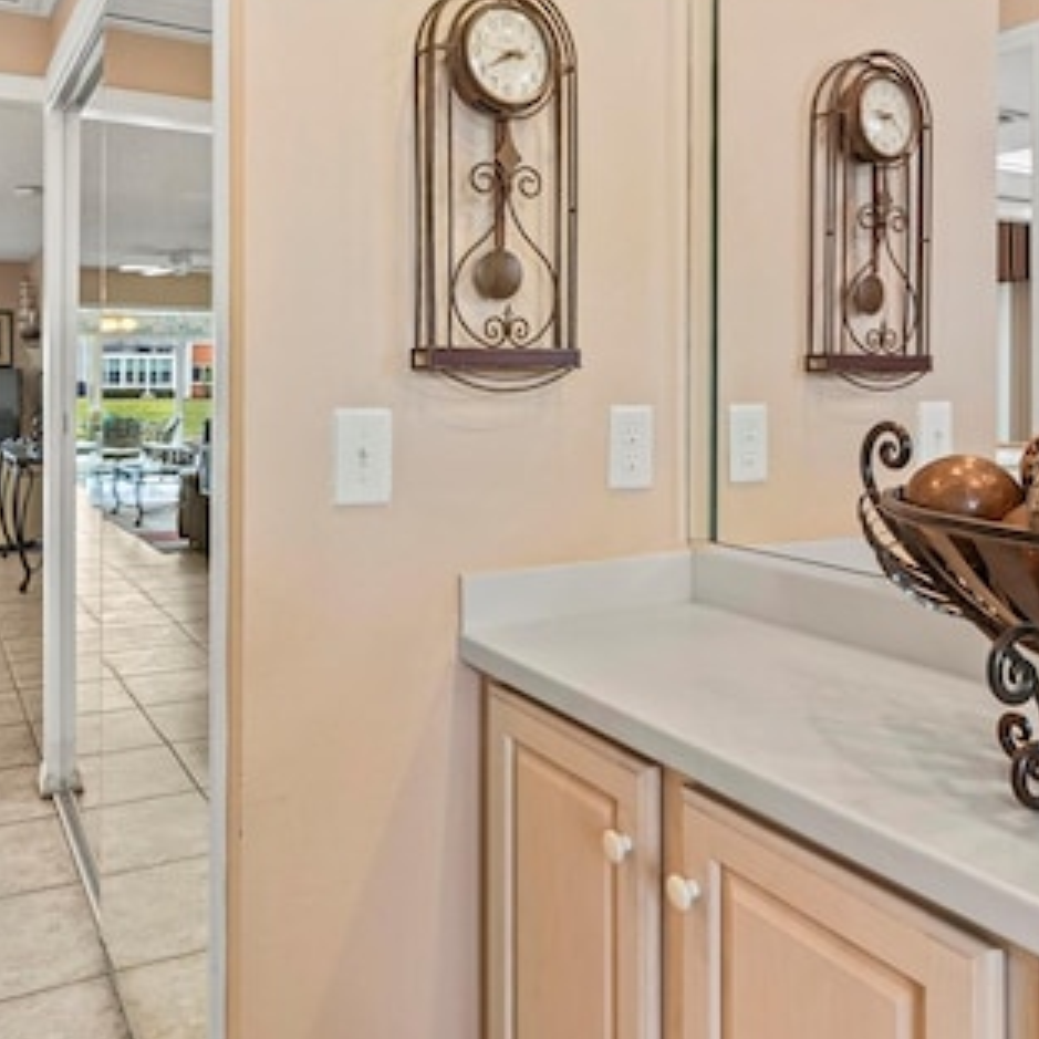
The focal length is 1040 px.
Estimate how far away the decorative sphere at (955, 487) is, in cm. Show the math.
Opposite edges: (906, 481), (1024, 501)
Real span ≈ 10.4 cm
Span in the image = √((1024 - 906)² + (501 - 481)²) = 120 px
Distance from the camera = focal length · real span / span in the image = 1040 · 10.4 / 120 = 90.1 cm
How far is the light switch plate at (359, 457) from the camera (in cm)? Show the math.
Opposite edges: (363, 407), (362, 506)
Real span ≈ 12.9 cm
Span in the image = √((363 - 362)² + (506 - 407)²) = 99 px
Distance from the camera = focal length · real span / span in the image = 1040 · 12.9 / 99 = 135.5 cm
